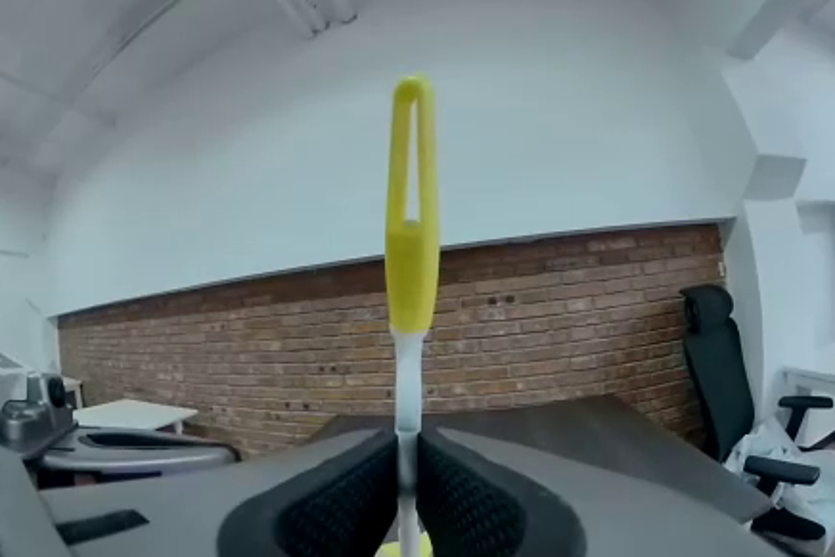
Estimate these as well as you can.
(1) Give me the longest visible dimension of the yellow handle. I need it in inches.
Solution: Around 3.6 inches.
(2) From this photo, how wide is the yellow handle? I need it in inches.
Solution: Around 0.7 inches.
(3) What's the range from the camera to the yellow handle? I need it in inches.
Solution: Around 3.9 inches.
